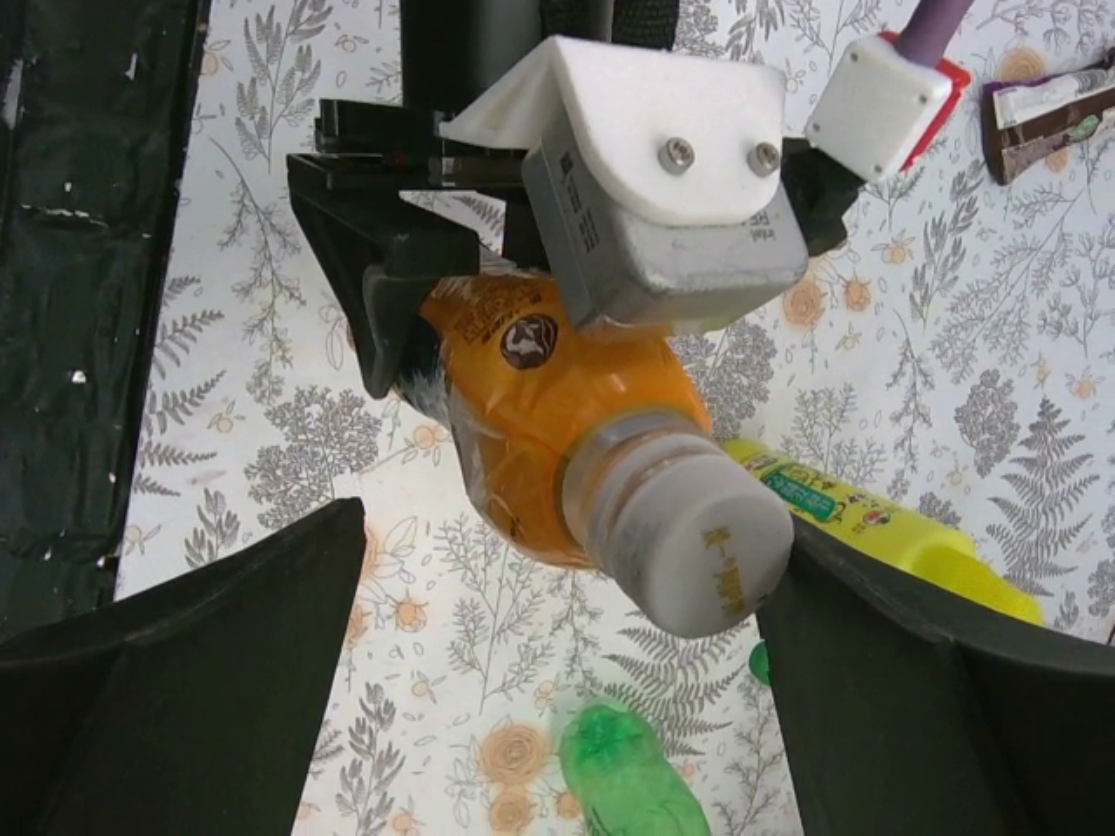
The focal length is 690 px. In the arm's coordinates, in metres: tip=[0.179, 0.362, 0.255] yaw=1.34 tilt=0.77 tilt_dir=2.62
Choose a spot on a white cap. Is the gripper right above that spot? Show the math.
White cap: pixel (701, 542)
Where the gripper would land: (551, 513)
Gap right in the image ≈ 0.012 m
Gap up in the image ≈ 0.006 m (measured in the arm's xy plane; from this camera angle, the point appears below the landing spot)
Image right, in the arm's axes = (cos(yaw), sin(yaw)) = (cos(1.34), sin(1.34)) = (0.229, 0.973)
Image up, in the arm's axes = (-sin(yaw), cos(yaw)) = (-0.973, 0.229)
Move = gap right × image right + gap up × image up = 0.012 × (0.229, 0.973) + 0.006 × (-0.973, 0.229) = (-0.003, 0.013) m
New position = tip + move = (0.179, 0.362) + (-0.003, 0.013) = (0.176, 0.375) m
Distance to move = √((-0.003)² + 0.013²) = 0.013 m
Lined up (within 0.02 m)? 0.013 < 0.02, so yes
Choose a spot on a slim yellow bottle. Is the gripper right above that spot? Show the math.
Slim yellow bottle: pixel (871, 523)
Where the gripper would land: (551, 513)
Gap right in the image ≈ 0.164 m
Gap up in the image ≈ -0.044 m
Image right, in the arm's axes = (cos(yaw), sin(yaw)) = (cos(1.34), sin(1.34)) = (0.229, 0.973)
Image up, in the arm's axes = (-sin(yaw), cos(yaw)) = (-0.973, 0.229)
Move = gap right × image right + gap up × image up = 0.164 × (0.229, 0.973) + (-0.044) × (-0.973, 0.229) = (0.080, 0.149) m
New position = tip + move = (0.179, 0.362) + (0.080, 0.149) = (0.259, 0.511) m
Distance to move = √(0.080² + 0.149²) = 0.169 m
Lined up (within 0.02 m)? 0.169 ≥ 0.02, so no
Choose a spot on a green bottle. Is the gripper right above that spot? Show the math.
Green bottle: pixel (628, 770)
Where the gripper would land: (551, 513)
Gap right in the image ≈ 0.087 m
Gap up in the image ≈ -0.200 m
Image right, in the arm's axes = (cos(yaw), sin(yaw)) = (cos(1.34), sin(1.34)) = (0.229, 0.973)
Image up, in the arm's axes = (-sin(yaw), cos(yaw)) = (-0.973, 0.229)
Move = gap right × image right + gap up × image up = 0.087 × (0.229, 0.973) + (-0.200) × (-0.973, 0.229) = (0.215, 0.039) m
New position = tip + move = (0.179, 0.362) + (0.215, 0.039) = (0.394, 0.401) m
Distance to move = √(0.215² + 0.039²) = 0.219 m
Lined up (within 0.02 m)? 0.219 ≥ 0.02, so no
